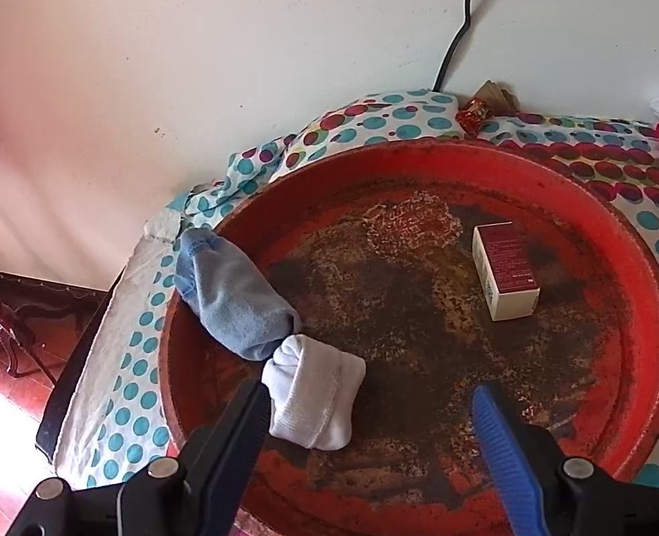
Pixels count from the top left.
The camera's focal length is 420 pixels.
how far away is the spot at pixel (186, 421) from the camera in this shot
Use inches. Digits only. 8.5
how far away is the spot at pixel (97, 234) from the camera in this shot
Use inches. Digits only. 36.2
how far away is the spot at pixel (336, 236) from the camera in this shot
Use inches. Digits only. 13.3
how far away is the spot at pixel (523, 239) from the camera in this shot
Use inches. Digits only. 11.5
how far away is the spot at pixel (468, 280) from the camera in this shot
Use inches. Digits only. 11.0
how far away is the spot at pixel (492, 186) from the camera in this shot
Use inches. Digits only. 13.1
